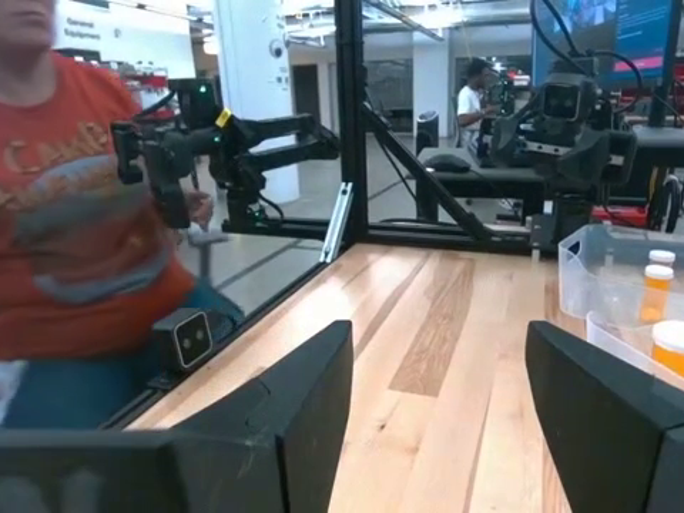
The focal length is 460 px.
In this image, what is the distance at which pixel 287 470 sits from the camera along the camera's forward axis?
0.07 meters

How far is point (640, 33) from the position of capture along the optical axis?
0.95 metres

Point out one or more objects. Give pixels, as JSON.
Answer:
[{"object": "orange shirt", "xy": [42, 214]}]

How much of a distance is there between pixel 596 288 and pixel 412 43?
394.0cm

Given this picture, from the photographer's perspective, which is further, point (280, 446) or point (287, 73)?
point (287, 73)

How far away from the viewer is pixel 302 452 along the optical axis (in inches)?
3.00

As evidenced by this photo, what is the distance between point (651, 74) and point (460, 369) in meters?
0.92

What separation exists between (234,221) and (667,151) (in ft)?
3.09

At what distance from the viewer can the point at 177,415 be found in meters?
0.40

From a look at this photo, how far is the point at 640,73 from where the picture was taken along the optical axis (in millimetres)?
961

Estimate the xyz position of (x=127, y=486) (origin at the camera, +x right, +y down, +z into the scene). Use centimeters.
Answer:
(-1.8, 1.9, 4.0)

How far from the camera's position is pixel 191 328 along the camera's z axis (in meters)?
0.46

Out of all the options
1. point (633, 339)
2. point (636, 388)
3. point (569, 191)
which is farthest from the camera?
point (569, 191)

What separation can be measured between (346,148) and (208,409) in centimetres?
75.2

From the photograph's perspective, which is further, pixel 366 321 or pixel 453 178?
pixel 453 178

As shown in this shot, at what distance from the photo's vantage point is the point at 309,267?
0.73m

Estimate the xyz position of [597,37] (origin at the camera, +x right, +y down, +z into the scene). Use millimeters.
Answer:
(606, -520, 1022)

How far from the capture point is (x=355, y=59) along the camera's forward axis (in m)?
0.73
